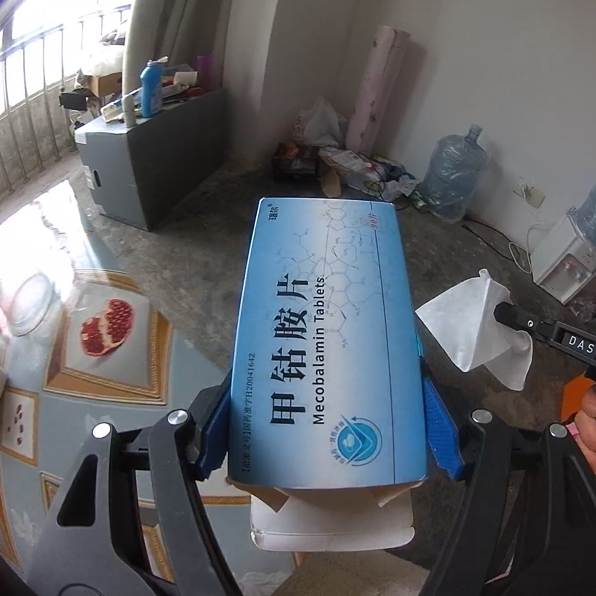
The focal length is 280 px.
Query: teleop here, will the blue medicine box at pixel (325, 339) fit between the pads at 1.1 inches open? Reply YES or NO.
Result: NO
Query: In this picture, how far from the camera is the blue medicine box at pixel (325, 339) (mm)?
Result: 101 millimeters
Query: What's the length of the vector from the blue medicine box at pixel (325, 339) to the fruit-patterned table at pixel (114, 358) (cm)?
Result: 19.1 centimeters
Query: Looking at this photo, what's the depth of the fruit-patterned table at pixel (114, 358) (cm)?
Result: 17.3 centimeters
